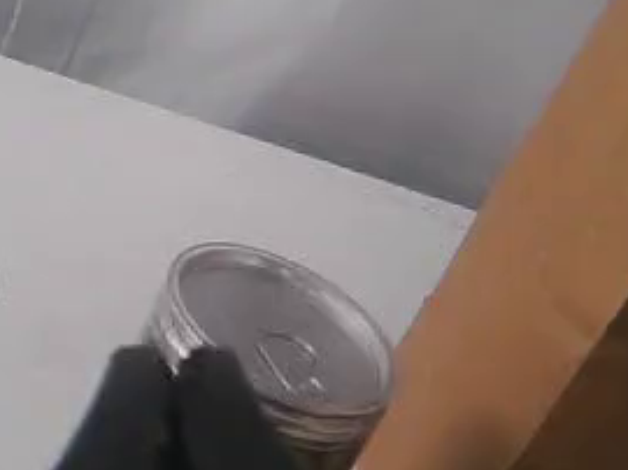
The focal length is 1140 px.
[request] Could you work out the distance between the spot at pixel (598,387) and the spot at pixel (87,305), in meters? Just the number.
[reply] 0.246
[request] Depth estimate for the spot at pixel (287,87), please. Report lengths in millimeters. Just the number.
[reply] 821
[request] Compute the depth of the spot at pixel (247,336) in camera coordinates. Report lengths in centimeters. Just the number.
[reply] 28.3
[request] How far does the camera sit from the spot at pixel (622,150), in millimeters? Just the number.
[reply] 366
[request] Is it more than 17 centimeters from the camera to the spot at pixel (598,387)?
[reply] yes
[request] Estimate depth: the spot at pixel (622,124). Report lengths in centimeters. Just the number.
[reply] 37.1
